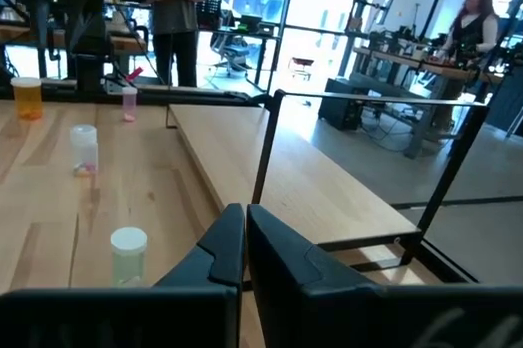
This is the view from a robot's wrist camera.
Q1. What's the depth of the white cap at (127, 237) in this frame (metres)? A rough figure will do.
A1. 0.24 m.

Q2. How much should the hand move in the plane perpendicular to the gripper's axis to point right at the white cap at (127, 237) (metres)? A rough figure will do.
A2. Left by 0.08 m; down by 0.08 m.

